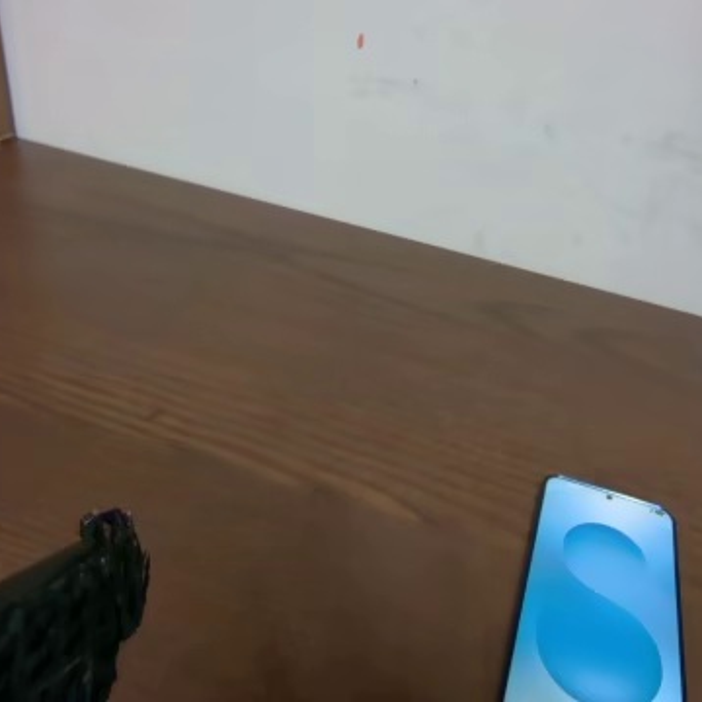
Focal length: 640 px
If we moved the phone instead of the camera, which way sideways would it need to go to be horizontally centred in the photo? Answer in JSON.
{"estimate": "left"}

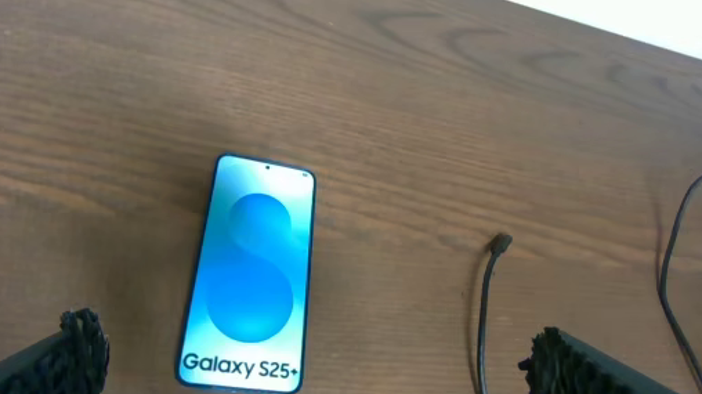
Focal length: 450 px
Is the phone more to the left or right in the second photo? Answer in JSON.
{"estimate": "left"}

